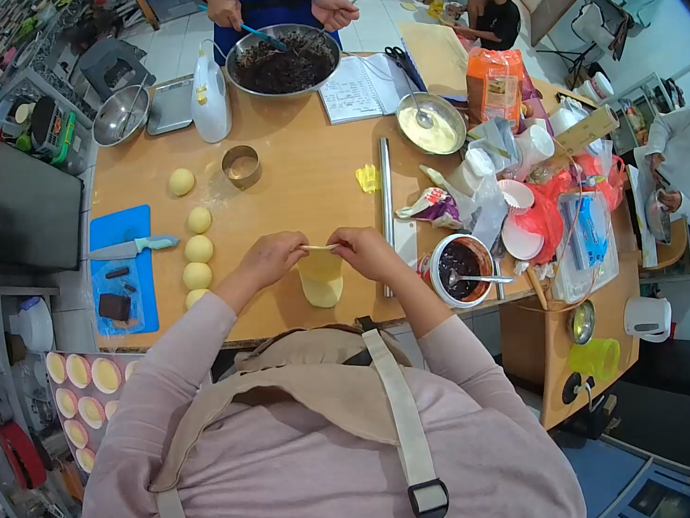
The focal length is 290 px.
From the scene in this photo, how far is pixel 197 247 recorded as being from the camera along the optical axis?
53.5cm

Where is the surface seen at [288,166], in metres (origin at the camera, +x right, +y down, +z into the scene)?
(-0.122, -0.204, 0.603)

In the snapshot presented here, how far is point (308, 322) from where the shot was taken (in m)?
0.570

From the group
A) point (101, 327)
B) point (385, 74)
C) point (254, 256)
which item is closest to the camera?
point (254, 256)

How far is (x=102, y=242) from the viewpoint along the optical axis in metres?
0.521

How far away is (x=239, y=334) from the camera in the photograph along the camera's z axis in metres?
0.571

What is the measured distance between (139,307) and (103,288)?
0.456 ft

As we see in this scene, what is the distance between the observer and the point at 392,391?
22.5 cm

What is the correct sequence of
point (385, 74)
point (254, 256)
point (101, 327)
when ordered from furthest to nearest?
1. point (385, 74)
2. point (101, 327)
3. point (254, 256)

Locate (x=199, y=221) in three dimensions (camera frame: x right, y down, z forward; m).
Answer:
(-0.304, -0.081, 0.550)

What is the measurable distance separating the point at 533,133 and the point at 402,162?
0.363 meters

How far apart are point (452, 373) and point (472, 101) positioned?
0.619 m

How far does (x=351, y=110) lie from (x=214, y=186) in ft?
1.211

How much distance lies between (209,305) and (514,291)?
2.257 ft

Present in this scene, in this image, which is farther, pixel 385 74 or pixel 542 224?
pixel 385 74

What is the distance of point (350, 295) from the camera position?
1.936ft

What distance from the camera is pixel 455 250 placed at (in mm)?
555

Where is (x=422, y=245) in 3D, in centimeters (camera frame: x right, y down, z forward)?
(17.1, -2.9, 61.8)

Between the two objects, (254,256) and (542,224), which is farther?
(542,224)

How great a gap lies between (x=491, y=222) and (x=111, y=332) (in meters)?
0.876

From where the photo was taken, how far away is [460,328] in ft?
1.221

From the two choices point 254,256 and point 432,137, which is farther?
point 432,137

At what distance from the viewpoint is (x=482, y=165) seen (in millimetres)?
542
